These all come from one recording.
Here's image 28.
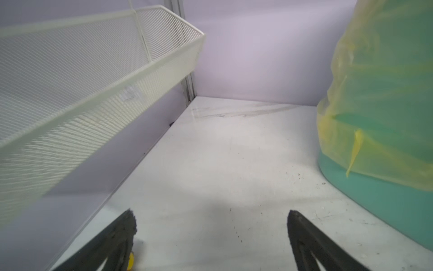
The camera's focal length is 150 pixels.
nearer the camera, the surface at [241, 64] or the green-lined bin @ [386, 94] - the green-lined bin @ [386, 94]
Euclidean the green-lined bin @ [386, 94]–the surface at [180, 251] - 26 cm
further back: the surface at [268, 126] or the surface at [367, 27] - the surface at [268, 126]
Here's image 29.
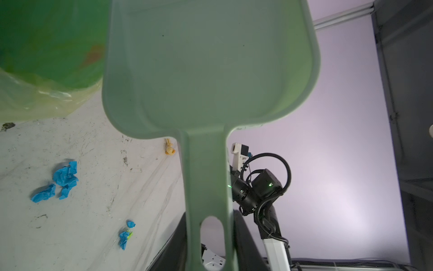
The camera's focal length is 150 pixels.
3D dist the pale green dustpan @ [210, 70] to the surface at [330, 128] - 78 cm
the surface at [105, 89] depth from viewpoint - 10 cm
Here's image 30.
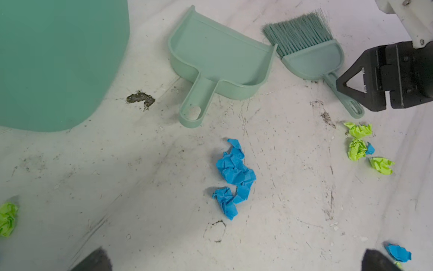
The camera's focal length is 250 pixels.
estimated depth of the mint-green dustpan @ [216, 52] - 37 cm
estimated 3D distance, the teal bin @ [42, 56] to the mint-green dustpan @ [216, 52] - 23 cm
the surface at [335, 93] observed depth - 37 cm
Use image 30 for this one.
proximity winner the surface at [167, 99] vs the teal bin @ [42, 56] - the teal bin @ [42, 56]
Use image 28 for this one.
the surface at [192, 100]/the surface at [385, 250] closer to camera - the surface at [385, 250]
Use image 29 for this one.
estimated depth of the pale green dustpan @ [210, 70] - 12 cm
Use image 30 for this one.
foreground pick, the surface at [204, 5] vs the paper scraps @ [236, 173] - the paper scraps @ [236, 173]
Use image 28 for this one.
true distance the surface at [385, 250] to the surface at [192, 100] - 51 cm
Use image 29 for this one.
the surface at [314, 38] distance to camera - 9 cm
